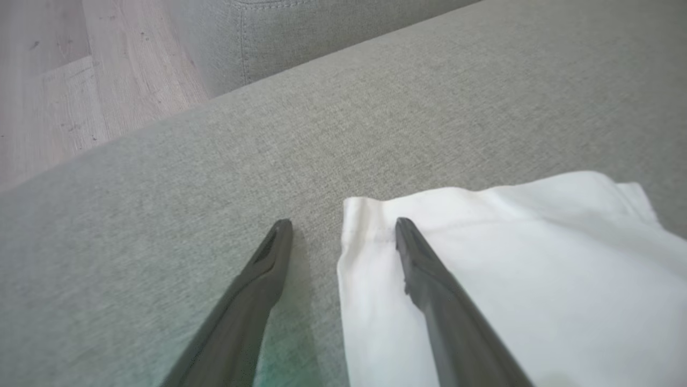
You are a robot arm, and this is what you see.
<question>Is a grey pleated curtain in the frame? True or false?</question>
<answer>false</answer>
<question>What is the depth value of the floor? No need to be exact. Don't guess: give 'not visible' if it isn't shown.</question>
<answer>63 cm.</answer>
